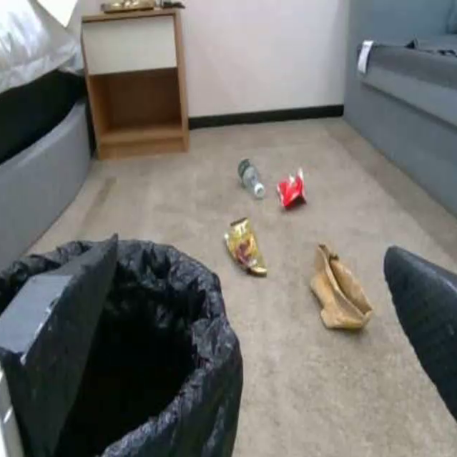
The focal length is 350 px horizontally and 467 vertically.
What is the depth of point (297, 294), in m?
0.782
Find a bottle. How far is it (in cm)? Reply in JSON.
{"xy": [249, 174], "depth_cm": 121.1}
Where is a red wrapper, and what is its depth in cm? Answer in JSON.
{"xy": [292, 188], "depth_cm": 109.5}
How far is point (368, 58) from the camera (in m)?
1.433
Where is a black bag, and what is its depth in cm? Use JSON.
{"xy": [151, 344], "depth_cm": 39.7}
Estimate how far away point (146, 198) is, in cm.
121.8
